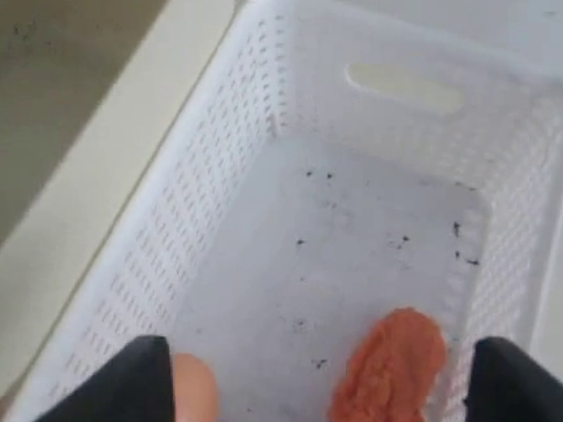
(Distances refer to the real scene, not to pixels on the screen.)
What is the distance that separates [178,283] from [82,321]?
0.078 metres

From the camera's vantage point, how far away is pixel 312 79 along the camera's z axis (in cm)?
30.4

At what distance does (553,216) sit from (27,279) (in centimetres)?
17.5

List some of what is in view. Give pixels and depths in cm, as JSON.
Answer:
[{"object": "egg", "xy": [189, 417], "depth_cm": 24.0}, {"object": "white perforated basket", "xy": [528, 178], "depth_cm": 27.5}]

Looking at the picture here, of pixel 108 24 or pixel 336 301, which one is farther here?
pixel 108 24

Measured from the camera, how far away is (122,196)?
218 millimetres

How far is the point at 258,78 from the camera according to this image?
0.298m

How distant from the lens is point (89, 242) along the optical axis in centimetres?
20.5

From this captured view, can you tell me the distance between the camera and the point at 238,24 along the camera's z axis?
262 mm

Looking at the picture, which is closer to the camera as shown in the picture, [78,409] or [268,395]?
[78,409]

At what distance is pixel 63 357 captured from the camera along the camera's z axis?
0.208 meters

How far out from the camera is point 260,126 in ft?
1.065

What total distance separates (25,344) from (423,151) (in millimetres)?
202

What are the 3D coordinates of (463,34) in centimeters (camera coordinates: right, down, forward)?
(10.4, -10.1, 36.0)

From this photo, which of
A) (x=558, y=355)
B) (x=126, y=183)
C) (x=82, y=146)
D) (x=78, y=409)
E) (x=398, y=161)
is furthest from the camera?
(x=398, y=161)

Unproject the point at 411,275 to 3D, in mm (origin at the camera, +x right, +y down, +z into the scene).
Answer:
(63, 31, 305)

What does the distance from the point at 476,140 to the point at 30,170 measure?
0.220m

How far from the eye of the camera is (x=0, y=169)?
33.2 cm
